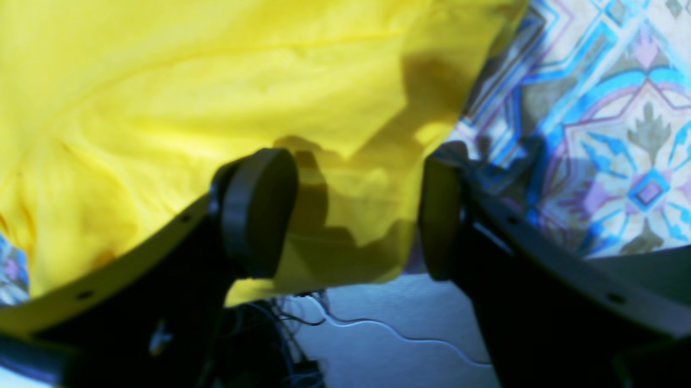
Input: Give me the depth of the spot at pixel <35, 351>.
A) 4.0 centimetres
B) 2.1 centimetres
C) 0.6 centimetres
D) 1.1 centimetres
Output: A)
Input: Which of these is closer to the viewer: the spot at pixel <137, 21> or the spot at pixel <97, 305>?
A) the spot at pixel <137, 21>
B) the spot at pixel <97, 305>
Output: B)
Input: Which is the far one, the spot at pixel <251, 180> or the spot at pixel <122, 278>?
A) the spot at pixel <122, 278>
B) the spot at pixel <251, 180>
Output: B)
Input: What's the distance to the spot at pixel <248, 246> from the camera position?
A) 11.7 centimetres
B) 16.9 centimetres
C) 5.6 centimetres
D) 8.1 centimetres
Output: D)
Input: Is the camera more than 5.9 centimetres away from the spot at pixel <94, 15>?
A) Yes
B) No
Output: A)
